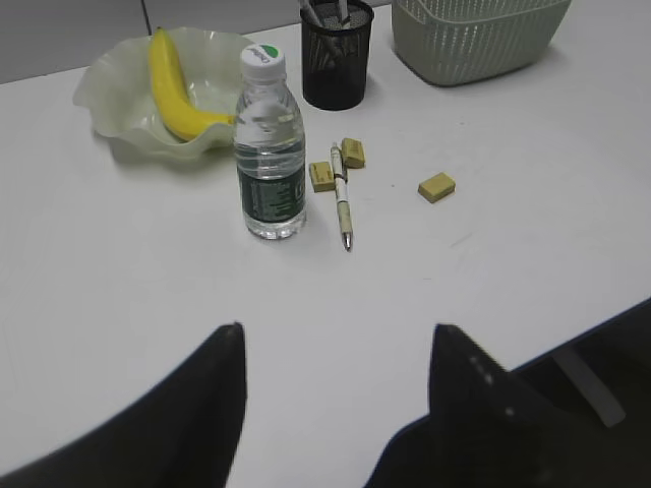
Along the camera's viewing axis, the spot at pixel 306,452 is 33.3 cm out.
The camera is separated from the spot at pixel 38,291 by 41.1 cm.
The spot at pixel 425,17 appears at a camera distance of 57.4 cm.
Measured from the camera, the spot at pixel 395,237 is 46.1 cm away.
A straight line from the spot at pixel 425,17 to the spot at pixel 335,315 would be 37.0 cm long.
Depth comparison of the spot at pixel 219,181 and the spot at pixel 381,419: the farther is the spot at pixel 219,181.
